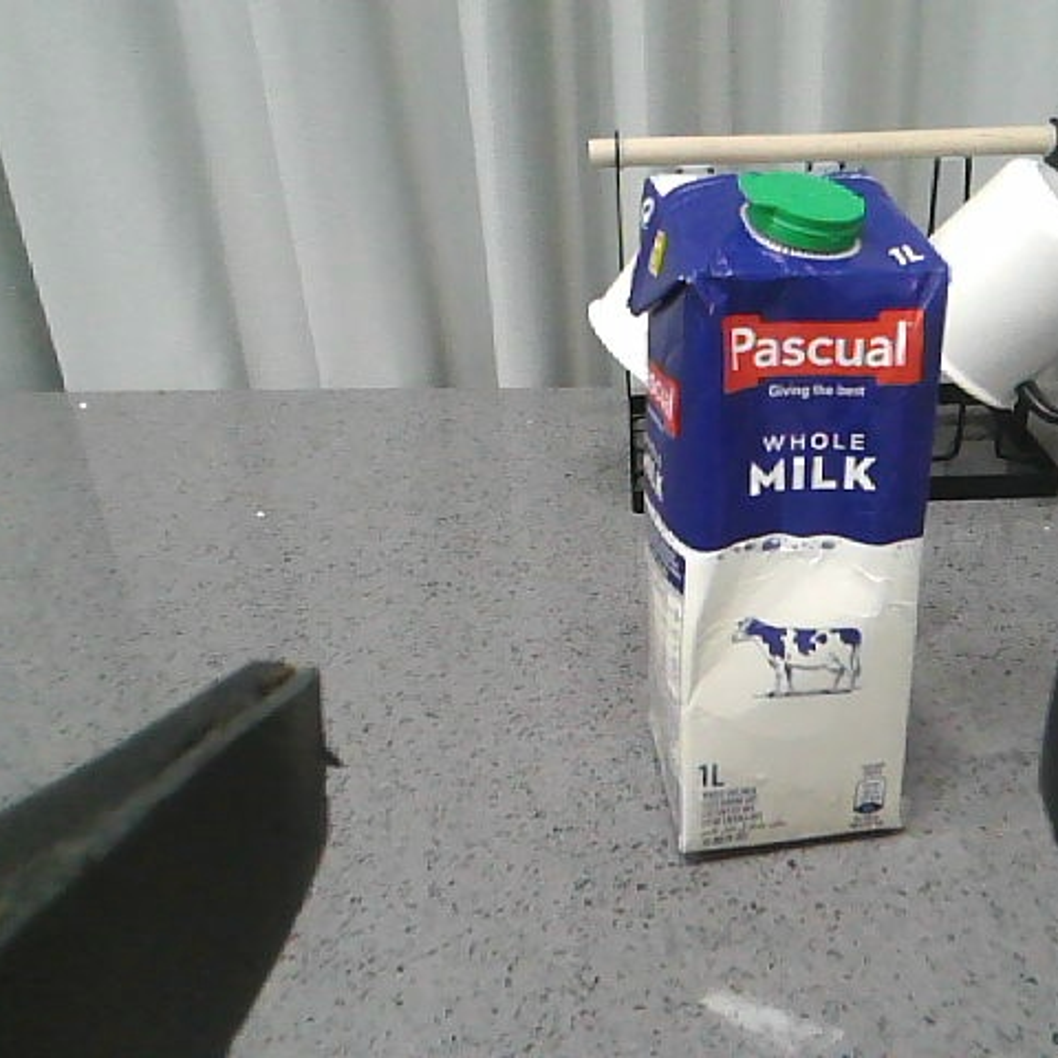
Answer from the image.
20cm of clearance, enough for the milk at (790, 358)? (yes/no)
Yes

